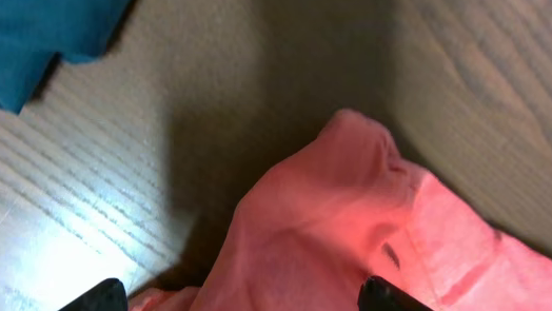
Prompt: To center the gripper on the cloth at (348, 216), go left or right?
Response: right

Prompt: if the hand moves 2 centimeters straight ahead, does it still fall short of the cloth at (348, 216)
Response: yep

